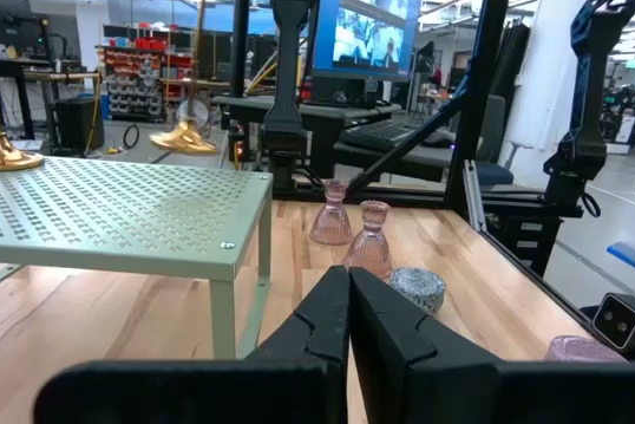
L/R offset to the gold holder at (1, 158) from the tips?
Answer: Left: 315 millimetres
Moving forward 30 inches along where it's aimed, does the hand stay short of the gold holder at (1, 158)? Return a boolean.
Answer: False
